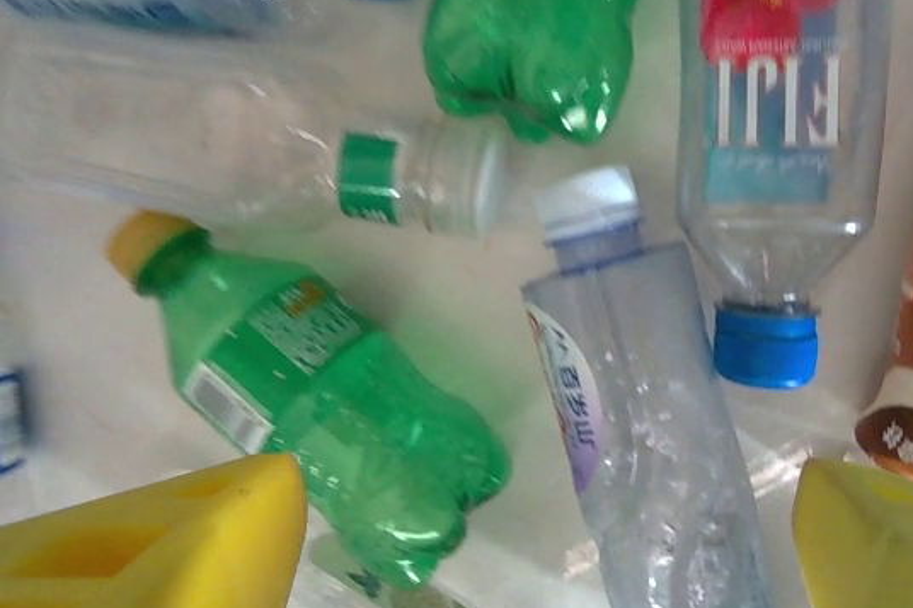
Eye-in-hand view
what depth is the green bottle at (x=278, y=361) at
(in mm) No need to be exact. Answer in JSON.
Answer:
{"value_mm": 208}
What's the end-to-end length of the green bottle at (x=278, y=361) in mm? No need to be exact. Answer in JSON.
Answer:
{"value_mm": 156}
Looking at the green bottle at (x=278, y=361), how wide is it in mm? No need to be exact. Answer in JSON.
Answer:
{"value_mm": 56}
